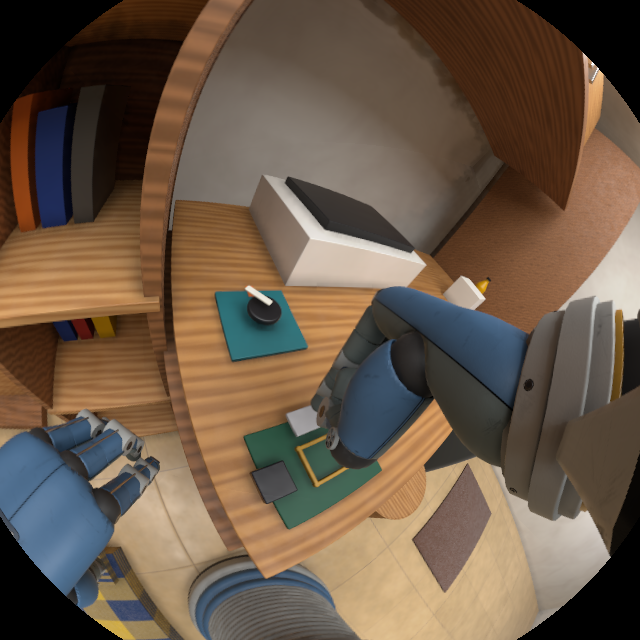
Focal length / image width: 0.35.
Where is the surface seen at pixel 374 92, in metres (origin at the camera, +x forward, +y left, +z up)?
(0.620, -0.243, 1.012)

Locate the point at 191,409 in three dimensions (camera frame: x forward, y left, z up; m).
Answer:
(0.246, 0.167, -0.117)

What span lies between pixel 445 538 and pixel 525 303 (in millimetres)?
1700

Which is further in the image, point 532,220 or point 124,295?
point 532,220

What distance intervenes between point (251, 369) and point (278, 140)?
35.42 inches

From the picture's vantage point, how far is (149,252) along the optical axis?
204 millimetres

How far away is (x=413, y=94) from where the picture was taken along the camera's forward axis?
0.648 meters

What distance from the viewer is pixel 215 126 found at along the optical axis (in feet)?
1.808

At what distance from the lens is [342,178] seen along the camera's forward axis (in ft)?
3.294

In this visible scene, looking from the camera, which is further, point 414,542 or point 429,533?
point 429,533

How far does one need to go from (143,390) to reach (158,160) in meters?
0.593

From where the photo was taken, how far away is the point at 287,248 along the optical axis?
0.470 meters

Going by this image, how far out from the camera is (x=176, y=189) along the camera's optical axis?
681 millimetres

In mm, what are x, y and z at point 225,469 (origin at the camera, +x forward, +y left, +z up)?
(219, 116, -183)

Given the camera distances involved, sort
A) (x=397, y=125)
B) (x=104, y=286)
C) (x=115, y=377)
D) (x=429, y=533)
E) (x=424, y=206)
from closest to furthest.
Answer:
(x=104, y=286)
(x=115, y=377)
(x=397, y=125)
(x=429, y=533)
(x=424, y=206)

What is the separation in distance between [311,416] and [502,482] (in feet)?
8.937

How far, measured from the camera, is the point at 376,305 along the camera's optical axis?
6.97 inches

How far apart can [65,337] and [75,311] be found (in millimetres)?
498

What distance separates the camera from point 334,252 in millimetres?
468

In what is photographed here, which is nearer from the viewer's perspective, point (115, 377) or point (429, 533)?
point (115, 377)

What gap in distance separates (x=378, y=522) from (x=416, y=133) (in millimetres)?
2172

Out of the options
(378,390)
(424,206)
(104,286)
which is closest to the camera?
(378,390)

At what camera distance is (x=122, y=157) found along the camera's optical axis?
1.064ft
